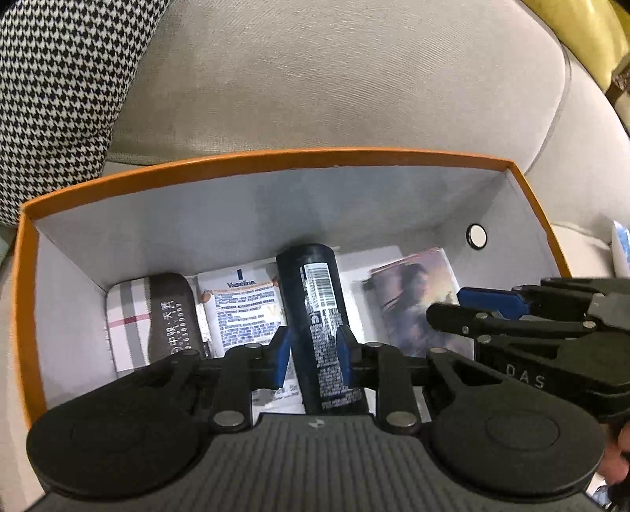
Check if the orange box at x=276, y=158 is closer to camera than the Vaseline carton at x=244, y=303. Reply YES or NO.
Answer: YES
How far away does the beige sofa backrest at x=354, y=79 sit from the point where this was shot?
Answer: about 230 mm
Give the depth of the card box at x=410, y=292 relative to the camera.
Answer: about 198 mm
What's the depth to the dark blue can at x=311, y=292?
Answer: about 170 mm
